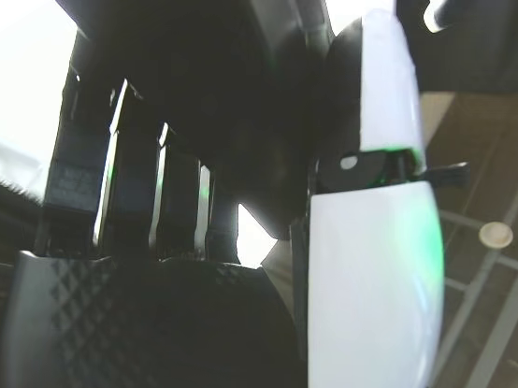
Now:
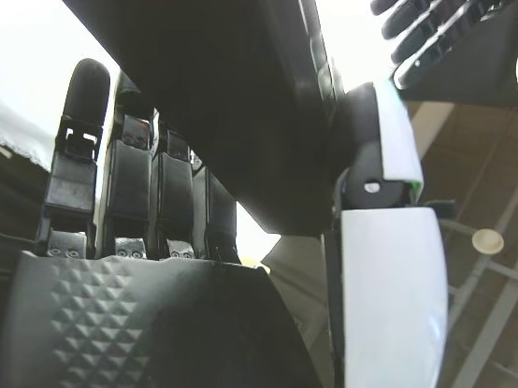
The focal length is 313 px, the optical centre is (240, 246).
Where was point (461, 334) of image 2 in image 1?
[472, 331]
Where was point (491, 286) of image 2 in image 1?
[501, 280]
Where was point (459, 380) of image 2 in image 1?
[473, 379]
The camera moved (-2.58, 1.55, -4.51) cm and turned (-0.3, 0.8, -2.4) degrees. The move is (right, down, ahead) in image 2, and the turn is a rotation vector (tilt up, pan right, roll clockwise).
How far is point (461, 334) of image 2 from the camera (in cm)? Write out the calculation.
Same point in image 1: (472, 331)
Lens distortion: too large to triangulate
Depth ≈ 213.5 cm
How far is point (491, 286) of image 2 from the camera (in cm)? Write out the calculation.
Same point in image 1: (501, 280)
Lens distortion: too large to triangulate
Depth ≈ 216.9 cm
